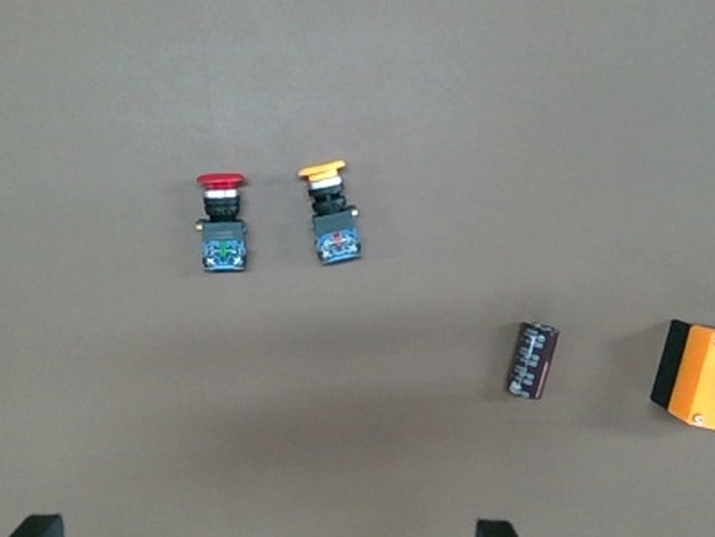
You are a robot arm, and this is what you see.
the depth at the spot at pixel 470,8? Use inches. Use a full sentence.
Relative to the camera, the spot at pixel 470,8 sits at a depth of 23 inches.
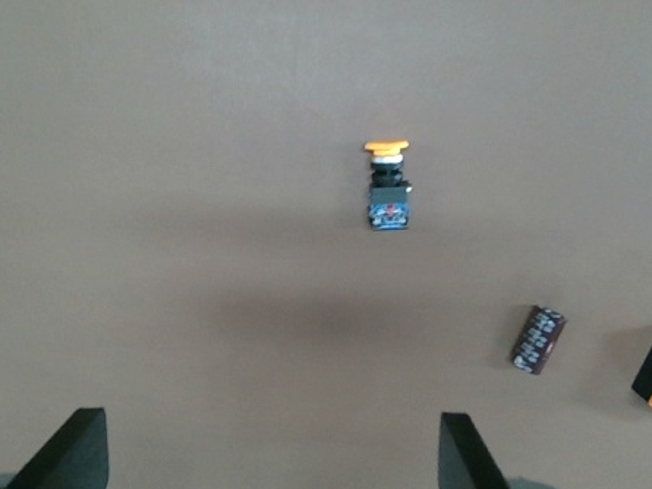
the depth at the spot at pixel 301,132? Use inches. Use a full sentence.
Relative to the camera, the spot at pixel 301,132 sits at a depth of 21 inches.
